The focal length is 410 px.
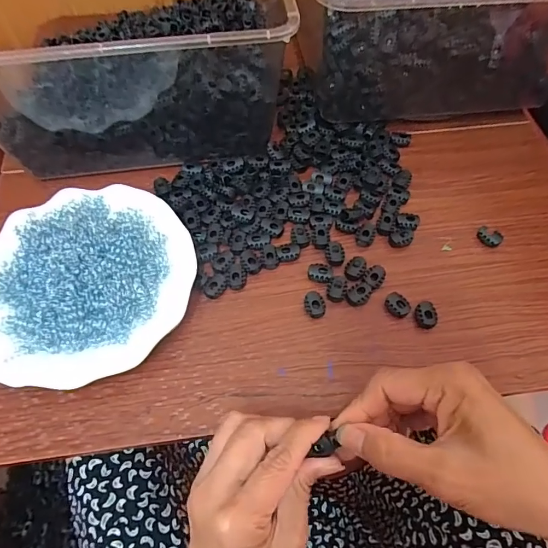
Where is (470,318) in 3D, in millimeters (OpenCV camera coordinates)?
(169, 38, 357)

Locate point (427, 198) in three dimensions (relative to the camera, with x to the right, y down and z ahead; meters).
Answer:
(0.156, -0.076, 0.421)

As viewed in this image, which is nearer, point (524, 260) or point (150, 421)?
point (150, 421)

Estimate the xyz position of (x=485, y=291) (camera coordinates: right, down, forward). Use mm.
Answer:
(188, 16, 368)

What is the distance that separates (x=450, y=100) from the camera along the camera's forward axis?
0.43 metres

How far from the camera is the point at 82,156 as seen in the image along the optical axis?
404 millimetres

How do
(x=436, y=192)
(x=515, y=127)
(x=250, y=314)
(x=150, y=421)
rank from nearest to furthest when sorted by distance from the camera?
(x=150, y=421) < (x=250, y=314) < (x=436, y=192) < (x=515, y=127)

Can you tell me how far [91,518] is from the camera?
1.229ft

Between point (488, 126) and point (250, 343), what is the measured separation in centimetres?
36.9

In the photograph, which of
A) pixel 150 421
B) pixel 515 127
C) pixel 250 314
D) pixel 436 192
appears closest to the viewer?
pixel 150 421

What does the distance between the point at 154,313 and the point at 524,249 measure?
33.9 cm

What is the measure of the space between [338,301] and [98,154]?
0.899ft

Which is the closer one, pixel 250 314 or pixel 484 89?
pixel 250 314

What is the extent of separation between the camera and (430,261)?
15.17 inches

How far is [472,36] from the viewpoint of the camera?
38.8cm

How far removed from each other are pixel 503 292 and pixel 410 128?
0.20 metres

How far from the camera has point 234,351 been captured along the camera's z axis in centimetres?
34.7

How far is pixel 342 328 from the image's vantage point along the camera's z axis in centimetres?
35.4

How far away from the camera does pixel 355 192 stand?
0.42 meters

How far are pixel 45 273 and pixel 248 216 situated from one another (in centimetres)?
17.6

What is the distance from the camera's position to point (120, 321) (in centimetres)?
33.1

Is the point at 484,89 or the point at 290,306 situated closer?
the point at 290,306

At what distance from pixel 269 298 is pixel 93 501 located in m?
0.25
